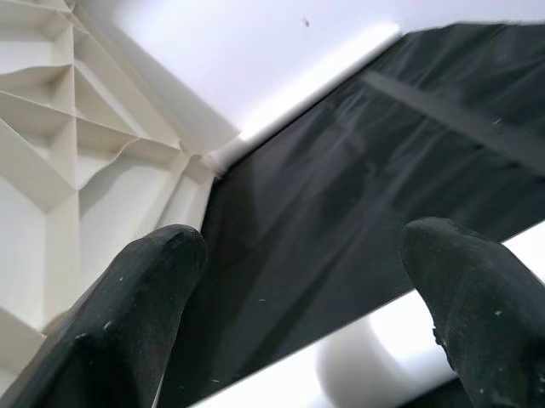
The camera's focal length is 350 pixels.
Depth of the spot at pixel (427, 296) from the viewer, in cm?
9.0 centimeters.

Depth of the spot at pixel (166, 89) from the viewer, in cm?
59.4 centimeters.

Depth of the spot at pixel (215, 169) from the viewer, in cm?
62.5 centimeters.

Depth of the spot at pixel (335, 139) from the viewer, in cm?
43.9 centimeters.

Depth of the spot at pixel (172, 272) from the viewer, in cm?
8.0 centimeters.

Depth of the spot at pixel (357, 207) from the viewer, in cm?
29.7 centimeters.

